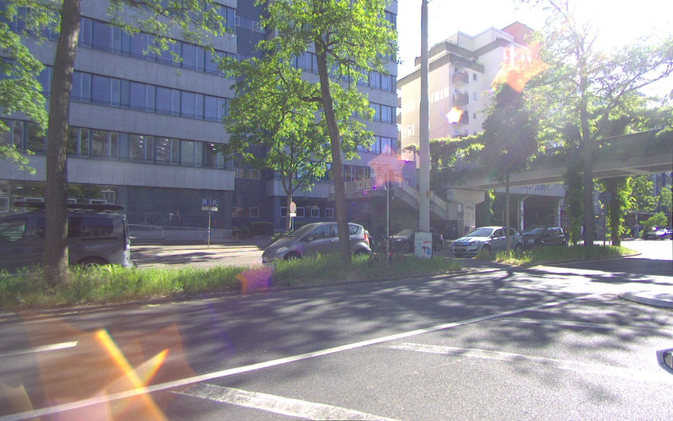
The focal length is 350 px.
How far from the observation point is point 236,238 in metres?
25.3

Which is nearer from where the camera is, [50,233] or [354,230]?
[50,233]

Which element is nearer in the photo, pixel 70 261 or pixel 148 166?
pixel 70 261

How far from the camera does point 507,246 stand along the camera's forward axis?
17.1 m

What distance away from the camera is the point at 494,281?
8.69 metres

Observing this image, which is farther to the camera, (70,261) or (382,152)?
(382,152)

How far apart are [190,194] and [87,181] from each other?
22.2 feet

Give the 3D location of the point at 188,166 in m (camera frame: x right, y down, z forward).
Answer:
(-12.00, -3.58, 27.49)

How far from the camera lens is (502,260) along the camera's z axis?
44.9 ft

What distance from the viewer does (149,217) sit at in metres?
26.3

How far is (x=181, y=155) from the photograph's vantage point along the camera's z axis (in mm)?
27414

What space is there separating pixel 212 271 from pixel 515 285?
711 centimetres

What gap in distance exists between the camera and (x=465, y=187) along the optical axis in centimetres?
3106

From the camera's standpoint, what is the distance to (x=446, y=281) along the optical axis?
8.85 meters

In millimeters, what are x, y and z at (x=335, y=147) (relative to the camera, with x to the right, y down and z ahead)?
(-112, -1872, 10271)

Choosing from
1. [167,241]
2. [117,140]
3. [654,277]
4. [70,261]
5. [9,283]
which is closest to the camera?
[9,283]

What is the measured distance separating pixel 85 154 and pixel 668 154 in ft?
117

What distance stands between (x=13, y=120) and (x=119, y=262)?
75.5 ft

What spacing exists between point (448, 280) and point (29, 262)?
9805mm

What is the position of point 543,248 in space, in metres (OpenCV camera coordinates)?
(9.72, 1.60, 16.40)

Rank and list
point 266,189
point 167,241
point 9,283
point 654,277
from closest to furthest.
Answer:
point 9,283 → point 654,277 → point 167,241 → point 266,189

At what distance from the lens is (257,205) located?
36229 millimetres

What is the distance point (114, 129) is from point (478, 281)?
1056 inches
